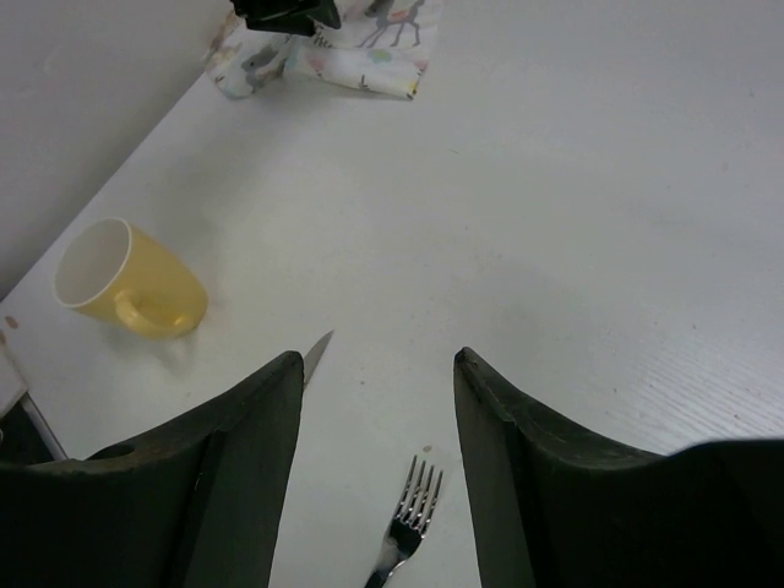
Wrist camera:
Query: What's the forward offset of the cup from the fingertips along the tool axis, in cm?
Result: 16.0cm
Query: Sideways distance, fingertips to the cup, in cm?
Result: 19.8cm to the left
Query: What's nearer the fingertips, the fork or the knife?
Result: the fork
